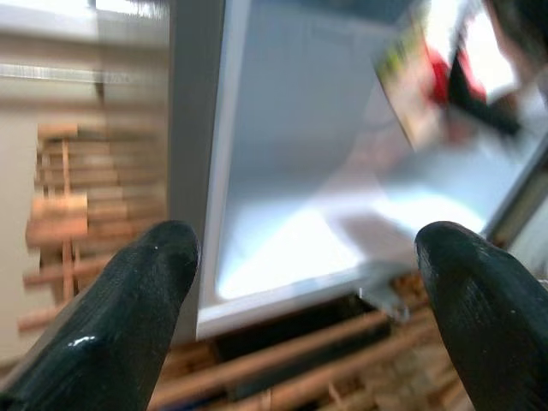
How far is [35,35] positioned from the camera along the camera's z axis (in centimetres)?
44.6

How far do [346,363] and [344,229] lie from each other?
0.134 m

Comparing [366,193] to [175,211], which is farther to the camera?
[366,193]

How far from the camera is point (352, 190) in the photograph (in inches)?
17.26

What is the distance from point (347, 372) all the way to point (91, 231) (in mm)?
264

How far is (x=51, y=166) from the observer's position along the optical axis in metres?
0.428

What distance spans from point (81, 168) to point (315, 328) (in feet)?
1.136

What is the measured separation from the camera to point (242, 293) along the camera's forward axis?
0.848 feet

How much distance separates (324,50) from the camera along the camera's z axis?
0.404 metres

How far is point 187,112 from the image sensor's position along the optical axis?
0.529 ft

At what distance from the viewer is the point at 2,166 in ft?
1.672

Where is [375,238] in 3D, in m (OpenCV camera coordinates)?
(0.101, 0.032, 0.356)

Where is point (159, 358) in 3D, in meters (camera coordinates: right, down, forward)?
(-0.026, 0.033, 0.077)

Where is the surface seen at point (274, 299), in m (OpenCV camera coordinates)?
(-0.002, 0.071, 0.268)

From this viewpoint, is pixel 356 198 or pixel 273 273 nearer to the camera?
pixel 273 273

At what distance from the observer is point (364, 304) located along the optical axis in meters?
0.335

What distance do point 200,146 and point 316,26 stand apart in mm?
287

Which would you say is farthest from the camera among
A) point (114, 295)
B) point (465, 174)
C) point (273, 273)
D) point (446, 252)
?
point (465, 174)

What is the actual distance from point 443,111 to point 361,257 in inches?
5.98

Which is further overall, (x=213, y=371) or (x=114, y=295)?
(x=213, y=371)

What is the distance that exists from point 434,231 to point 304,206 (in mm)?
290

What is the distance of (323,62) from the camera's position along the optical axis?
0.414 meters

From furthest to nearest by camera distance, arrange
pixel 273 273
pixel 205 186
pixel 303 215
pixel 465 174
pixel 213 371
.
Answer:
pixel 465 174
pixel 303 215
pixel 273 273
pixel 213 371
pixel 205 186
